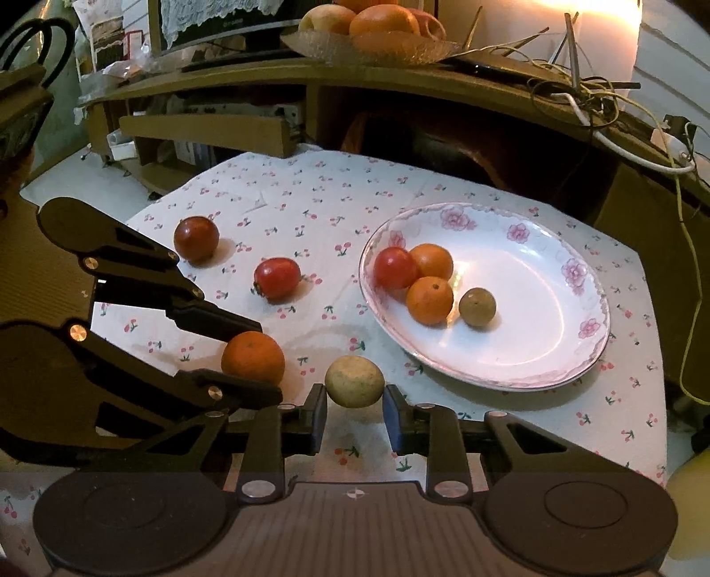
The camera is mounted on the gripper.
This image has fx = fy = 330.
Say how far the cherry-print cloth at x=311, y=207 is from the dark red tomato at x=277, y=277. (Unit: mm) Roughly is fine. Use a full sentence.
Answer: The estimated distance from the dark red tomato at x=277, y=277 to the cherry-print cloth at x=311, y=207 is 125 millimeters.
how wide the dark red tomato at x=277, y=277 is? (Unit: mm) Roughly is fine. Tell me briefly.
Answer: The dark red tomato at x=277, y=277 measures 33 millimeters across.
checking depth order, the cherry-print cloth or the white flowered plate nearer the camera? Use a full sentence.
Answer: Of the cherry-print cloth and the white flowered plate, nearest the camera position is the white flowered plate.
